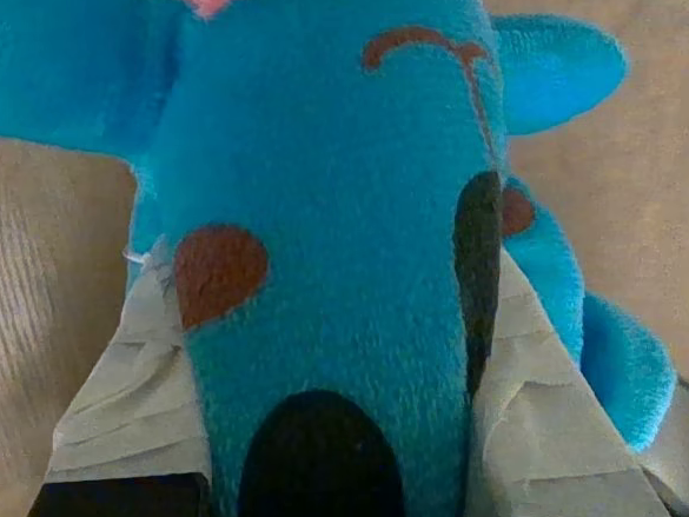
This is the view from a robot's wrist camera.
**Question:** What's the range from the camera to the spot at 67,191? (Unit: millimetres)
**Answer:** around 533mm

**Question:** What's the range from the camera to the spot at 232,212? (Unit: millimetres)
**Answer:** around 91mm

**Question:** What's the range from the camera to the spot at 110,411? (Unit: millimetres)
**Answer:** around 86mm

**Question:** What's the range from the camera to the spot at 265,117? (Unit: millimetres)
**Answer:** around 93mm

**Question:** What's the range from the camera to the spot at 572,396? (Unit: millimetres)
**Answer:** around 96mm

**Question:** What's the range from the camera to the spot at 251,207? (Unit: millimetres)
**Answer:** around 91mm

